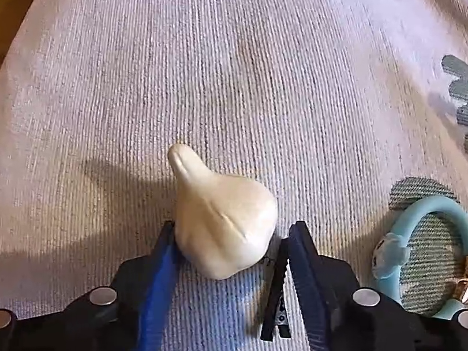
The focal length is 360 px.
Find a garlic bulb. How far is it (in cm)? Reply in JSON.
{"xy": [225, 214], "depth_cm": 9.9}
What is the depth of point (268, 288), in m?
0.123
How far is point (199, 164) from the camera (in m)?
0.107
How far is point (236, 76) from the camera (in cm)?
15.7
